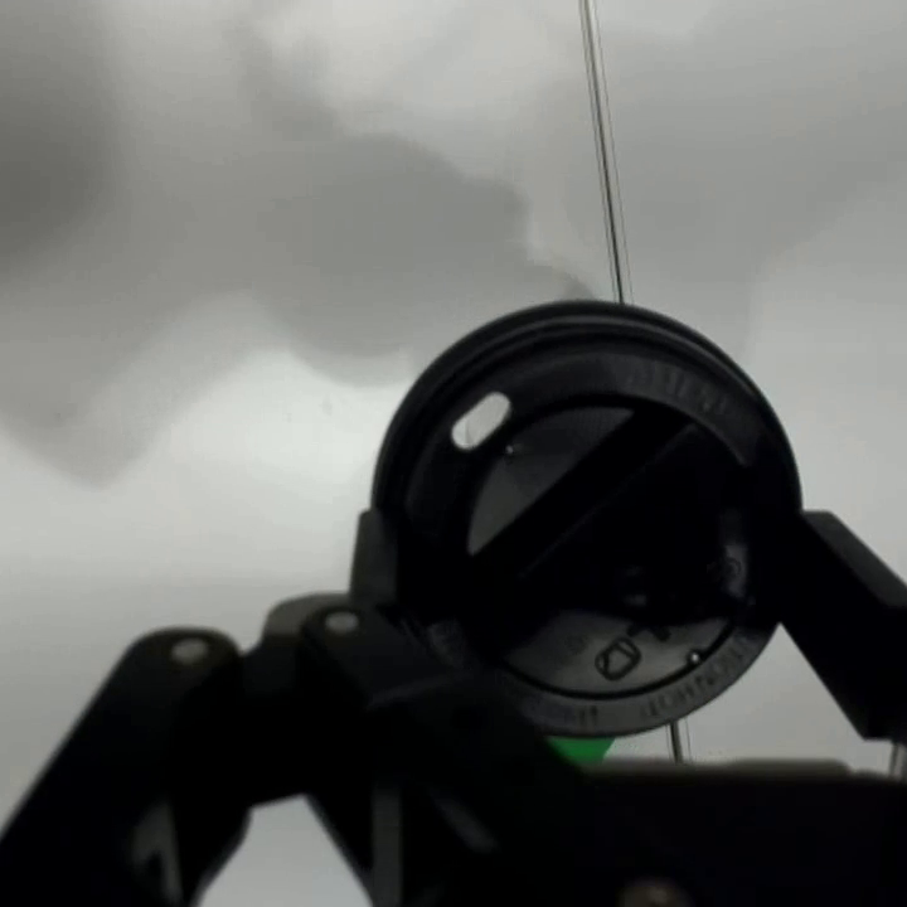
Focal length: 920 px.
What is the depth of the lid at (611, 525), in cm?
16.0
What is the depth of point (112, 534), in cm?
32.8
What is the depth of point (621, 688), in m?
0.16
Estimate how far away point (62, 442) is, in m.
0.32
